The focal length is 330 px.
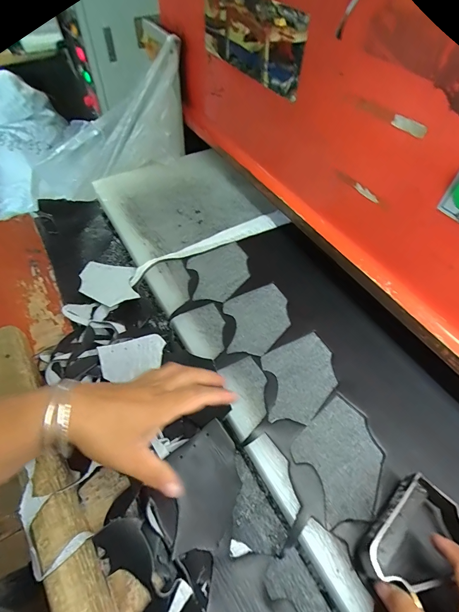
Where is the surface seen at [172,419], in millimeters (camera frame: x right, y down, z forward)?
(-52, 104, 303)

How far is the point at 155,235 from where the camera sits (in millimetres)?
601

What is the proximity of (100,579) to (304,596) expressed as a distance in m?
0.210

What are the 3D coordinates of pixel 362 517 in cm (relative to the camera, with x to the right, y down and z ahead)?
(14.5, 23.0, 36.0)

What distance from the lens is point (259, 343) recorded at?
1.601ft

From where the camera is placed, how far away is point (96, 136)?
834 millimetres

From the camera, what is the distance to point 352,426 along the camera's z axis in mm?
418

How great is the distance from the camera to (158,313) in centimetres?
55.7

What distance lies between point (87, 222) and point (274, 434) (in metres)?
0.532

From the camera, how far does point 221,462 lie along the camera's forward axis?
1.362 feet

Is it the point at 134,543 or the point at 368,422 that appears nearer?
the point at 134,543

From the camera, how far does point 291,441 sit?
406mm

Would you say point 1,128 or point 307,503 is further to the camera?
point 1,128

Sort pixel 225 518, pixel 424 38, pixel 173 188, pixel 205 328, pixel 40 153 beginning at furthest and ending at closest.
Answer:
1. pixel 40 153
2. pixel 173 188
3. pixel 205 328
4. pixel 225 518
5. pixel 424 38

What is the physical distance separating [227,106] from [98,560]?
2.630ft

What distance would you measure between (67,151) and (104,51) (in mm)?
474

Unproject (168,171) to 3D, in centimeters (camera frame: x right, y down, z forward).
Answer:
(-13.2, -28.8, 71.0)

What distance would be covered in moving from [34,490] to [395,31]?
0.592 m

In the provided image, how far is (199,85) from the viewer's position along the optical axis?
74.7 cm

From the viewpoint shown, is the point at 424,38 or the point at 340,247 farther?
the point at 340,247

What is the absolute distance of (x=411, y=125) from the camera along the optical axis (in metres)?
0.361

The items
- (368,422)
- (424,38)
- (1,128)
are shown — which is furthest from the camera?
(1,128)

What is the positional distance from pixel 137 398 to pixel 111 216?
45.8cm
